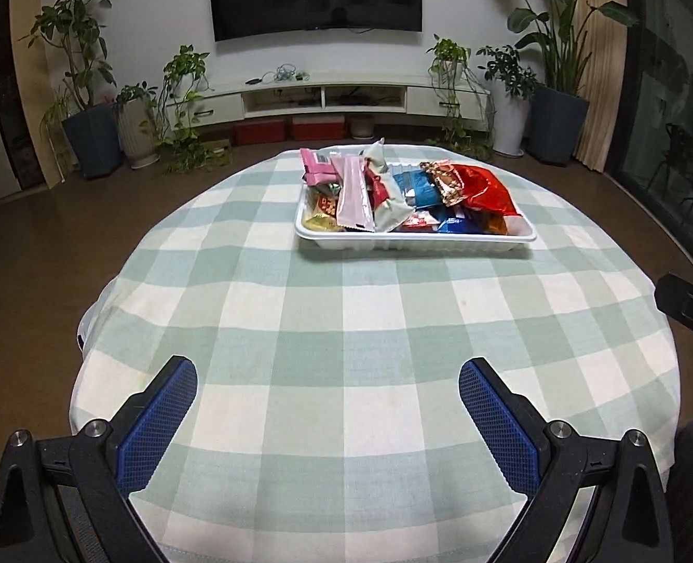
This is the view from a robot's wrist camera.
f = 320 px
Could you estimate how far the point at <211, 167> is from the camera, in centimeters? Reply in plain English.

Relative to the camera, the point at <211, 167> sits at a depth of 174.7 centimeters.

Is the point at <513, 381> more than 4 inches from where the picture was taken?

yes

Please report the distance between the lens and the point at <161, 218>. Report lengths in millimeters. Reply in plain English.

Measured from the camera, the point at <161, 218> is 1361 millimeters away.

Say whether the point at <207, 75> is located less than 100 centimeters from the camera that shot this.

no

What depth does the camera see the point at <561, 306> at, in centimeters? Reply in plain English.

The point at <561, 306> appears at a camera distance of 28.1 centimeters.

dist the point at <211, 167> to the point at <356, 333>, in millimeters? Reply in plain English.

A string stretched from the point at <211, 167> to the point at <356, 333> would measure 1854 millimeters.

